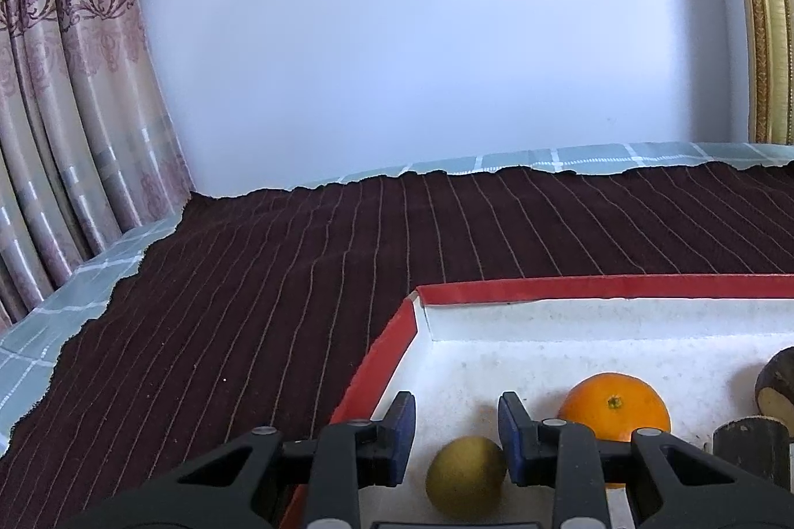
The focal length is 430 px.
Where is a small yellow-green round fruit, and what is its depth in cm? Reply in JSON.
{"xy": [466, 476], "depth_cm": 12.9}
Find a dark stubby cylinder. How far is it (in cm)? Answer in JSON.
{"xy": [751, 448], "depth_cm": 10.9}
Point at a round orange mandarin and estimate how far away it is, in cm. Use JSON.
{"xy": [615, 407], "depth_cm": 13.7}
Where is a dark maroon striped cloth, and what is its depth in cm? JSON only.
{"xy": [230, 289], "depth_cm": 32.9}
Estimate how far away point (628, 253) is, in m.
0.279
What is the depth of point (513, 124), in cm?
72.3
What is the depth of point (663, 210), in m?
0.318
